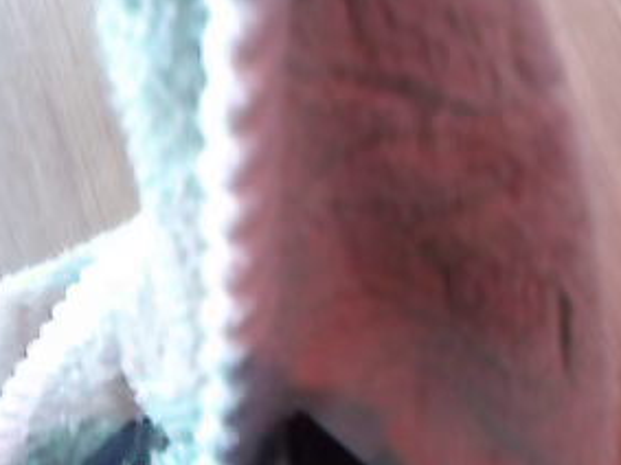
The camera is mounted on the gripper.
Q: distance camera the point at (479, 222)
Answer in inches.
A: Maybe 5.0 inches.
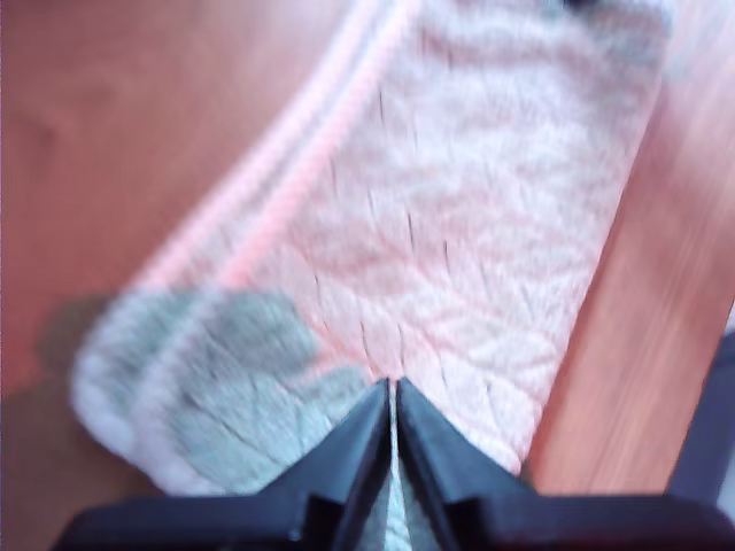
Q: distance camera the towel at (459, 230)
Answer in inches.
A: Maybe 8.0 inches.
